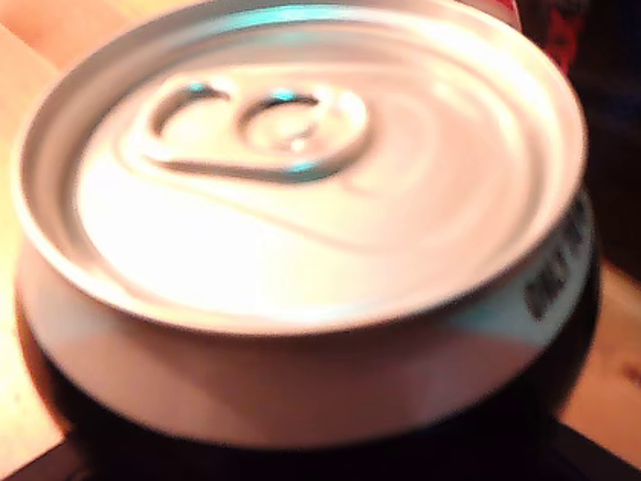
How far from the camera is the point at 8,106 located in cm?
36.2

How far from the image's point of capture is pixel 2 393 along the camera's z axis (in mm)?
266

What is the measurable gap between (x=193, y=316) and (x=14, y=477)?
0.050 m

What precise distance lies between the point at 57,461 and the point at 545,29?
195mm

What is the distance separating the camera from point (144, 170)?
0.079 metres

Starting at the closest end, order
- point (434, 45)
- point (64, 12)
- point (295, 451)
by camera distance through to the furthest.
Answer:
point (295, 451)
point (434, 45)
point (64, 12)

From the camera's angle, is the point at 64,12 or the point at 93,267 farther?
the point at 64,12

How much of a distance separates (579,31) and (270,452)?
195 millimetres

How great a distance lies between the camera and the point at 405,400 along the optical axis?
6.4 cm

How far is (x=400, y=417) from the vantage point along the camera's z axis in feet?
0.210

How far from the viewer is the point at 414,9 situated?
0.089 meters

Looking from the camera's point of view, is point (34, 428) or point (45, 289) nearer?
point (45, 289)

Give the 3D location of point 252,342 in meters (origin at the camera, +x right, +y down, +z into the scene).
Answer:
(-0.006, 0.009, 0.062)

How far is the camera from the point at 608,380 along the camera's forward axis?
0.242m

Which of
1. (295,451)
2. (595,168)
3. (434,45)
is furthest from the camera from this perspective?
(595,168)

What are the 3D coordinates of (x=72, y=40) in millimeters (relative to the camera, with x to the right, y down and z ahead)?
(-137, -110, 387)

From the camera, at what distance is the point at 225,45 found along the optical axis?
0.298ft

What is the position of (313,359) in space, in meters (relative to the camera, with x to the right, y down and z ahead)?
(-0.001, 0.011, 0.063)

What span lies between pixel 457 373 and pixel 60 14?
1.309 feet

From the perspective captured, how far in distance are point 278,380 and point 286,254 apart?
13 millimetres

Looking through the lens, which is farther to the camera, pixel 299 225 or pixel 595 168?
pixel 595 168

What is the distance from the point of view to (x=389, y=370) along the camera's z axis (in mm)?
64
